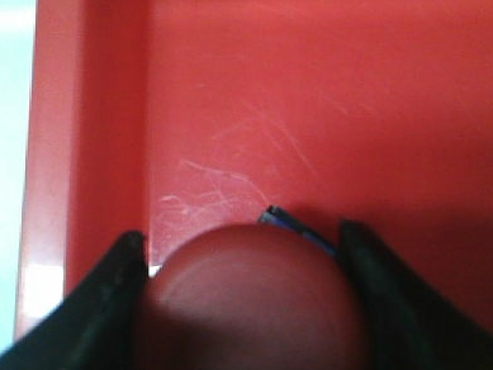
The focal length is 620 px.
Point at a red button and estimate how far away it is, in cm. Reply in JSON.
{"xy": [255, 325], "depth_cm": 9.0}
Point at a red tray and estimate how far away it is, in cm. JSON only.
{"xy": [444, 57], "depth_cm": 18.4}
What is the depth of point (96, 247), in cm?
16.3
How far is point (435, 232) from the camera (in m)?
0.174
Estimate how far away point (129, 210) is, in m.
0.177
